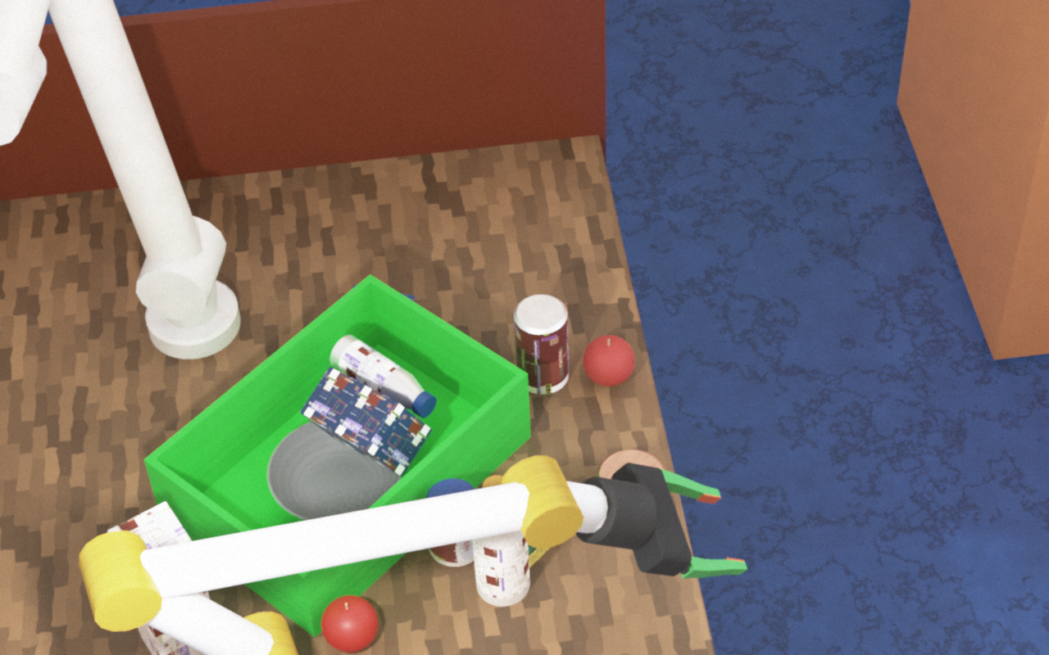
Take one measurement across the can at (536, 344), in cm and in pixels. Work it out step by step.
Physical size ≈ 6.3 cm
Edge pixels: (515, 345), (567, 344)
Size in pixels = sqrt((567 - 515)^2 + (345 - 344)^2) = 52 px
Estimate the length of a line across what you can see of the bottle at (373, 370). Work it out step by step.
Physical size ≈ 14.9 cm
Edge pixels: (334, 345), (433, 409)
Size in pixels = sqrt((433 - 334)^2 + (409 - 345)^2) = 118 px
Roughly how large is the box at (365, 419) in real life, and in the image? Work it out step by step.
Physical size ≈ 14.6 cm
Edge pixels: (314, 390), (418, 450)
Size in pixels = sqrt((418 - 314)^2 + (450 - 390)^2) = 120 px
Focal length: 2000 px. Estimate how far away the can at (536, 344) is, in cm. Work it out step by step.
Distance from the camera = focal length * physical size / size in pixels = 2000 * 6.3 / 52 = 242.3 cm
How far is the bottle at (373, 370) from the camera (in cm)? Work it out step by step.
Distance from the camera = focal length * physical size / size in pixels = 2000 * 14.9 / 118 = 252.5 cm
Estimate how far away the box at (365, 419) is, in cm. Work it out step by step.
Distance from the camera = focal length * physical size / size in pixels = 2000 * 14.6 / 120 = 243.3 cm
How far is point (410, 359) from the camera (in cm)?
255.0
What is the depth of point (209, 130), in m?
2.74
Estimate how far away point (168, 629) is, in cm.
196.3
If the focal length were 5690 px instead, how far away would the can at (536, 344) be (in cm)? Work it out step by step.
Distance from the camera = focal length * physical size / size in pixels = 5690 * 6.3 / 52 = 689.4 cm
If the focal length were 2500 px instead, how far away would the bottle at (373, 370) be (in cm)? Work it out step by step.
Distance from the camera = focal length * physical size / size in pixels = 2500 * 14.9 / 118 = 315.7 cm
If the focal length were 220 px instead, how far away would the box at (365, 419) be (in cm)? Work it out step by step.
Distance from the camera = focal length * physical size / size in pixels = 220 * 14.6 / 120 = 26.8 cm
